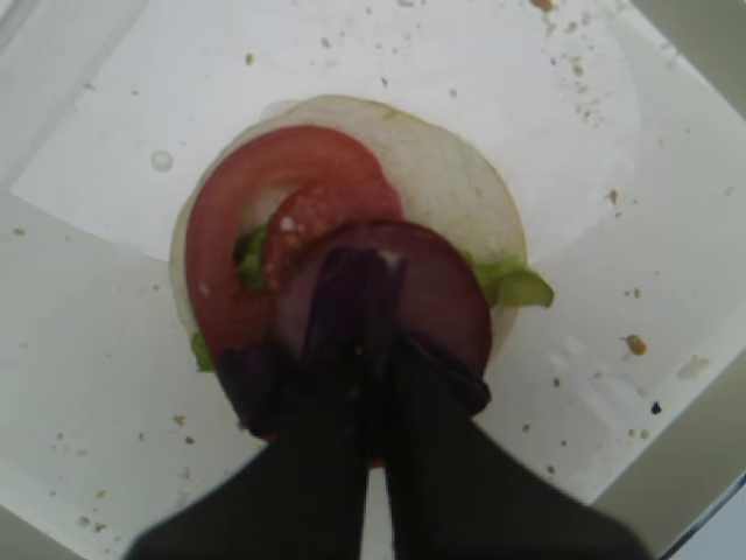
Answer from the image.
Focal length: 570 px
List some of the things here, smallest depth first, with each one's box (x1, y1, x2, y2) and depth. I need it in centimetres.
- red tomato slice: [185, 126, 383, 358], 13.6 cm
- red tomato slice: [262, 178, 403, 289], 13.8 cm
- green lettuce piece: [233, 226, 267, 288], 14.1 cm
- green lettuce piece: [190, 332, 216, 372], 14.8 cm
- round bread bun: [170, 96, 527, 357], 14.9 cm
- green lettuce piece: [465, 253, 554, 307], 15.2 cm
- white tray: [0, 0, 746, 559], 16.5 cm

